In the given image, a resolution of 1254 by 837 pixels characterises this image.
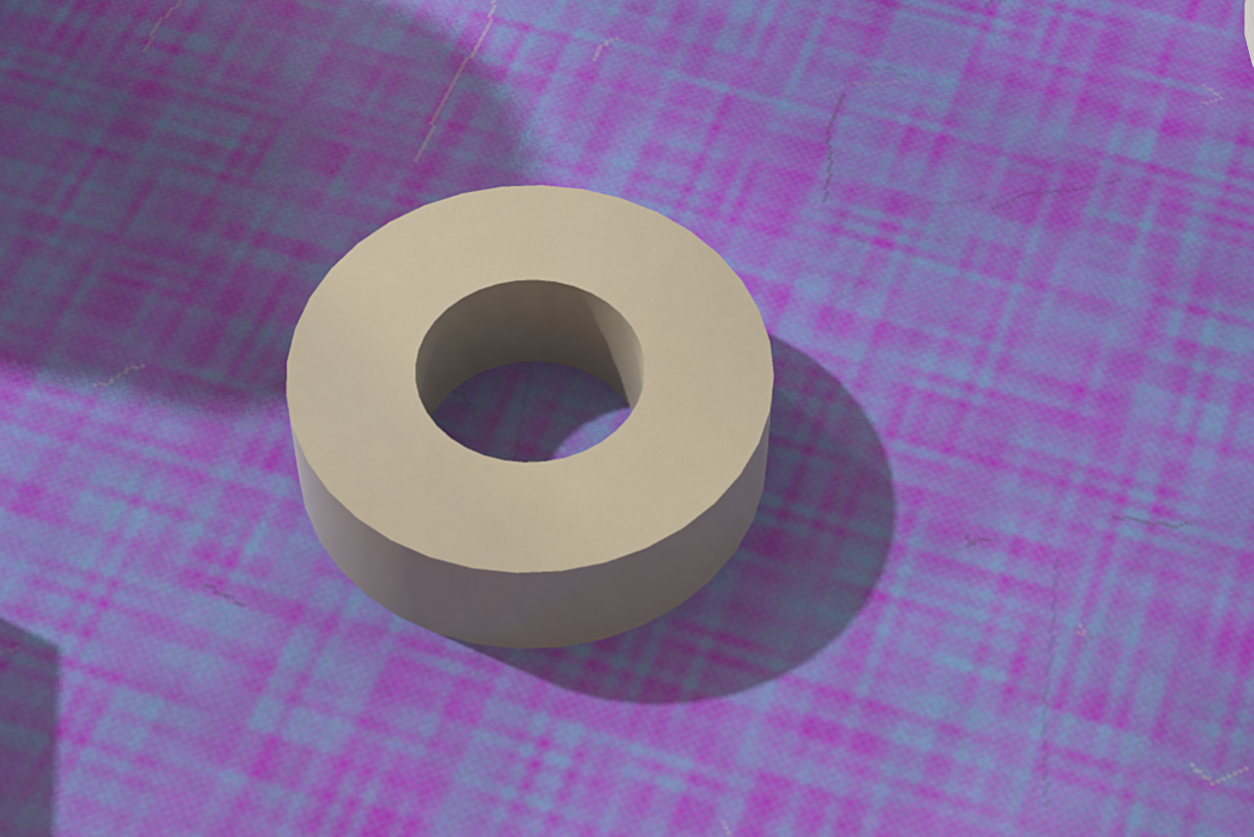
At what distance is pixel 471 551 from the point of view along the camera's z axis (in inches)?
14.34

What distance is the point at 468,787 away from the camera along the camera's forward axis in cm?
36.5

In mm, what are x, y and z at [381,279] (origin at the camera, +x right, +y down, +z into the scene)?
(-35, -20, 392)

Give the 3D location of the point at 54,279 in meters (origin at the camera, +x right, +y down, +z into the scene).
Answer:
(-0.086, -0.021, 0.416)

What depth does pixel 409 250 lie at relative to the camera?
1.295ft

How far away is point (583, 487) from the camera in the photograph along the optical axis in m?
0.370

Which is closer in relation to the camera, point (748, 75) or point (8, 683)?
point (8, 683)

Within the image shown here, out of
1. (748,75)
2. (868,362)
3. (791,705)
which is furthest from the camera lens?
(748,75)

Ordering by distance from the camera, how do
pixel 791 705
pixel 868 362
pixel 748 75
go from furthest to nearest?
pixel 748 75
pixel 868 362
pixel 791 705

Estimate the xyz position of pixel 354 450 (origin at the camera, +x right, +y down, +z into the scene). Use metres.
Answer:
(-0.037, 0.004, 0.374)

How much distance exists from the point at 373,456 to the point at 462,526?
0.056 feet

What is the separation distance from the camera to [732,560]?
0.386 metres

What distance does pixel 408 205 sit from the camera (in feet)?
1.394

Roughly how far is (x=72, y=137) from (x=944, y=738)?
169 mm

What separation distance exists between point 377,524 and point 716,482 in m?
0.046

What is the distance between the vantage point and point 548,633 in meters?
0.375

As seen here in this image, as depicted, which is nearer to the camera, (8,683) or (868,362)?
(8,683)

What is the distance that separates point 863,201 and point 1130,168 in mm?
43

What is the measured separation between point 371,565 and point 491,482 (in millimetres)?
20

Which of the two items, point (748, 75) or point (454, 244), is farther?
point (748, 75)

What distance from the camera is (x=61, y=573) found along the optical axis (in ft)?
1.261

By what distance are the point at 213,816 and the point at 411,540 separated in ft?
0.146

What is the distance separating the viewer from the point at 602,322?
1.293ft
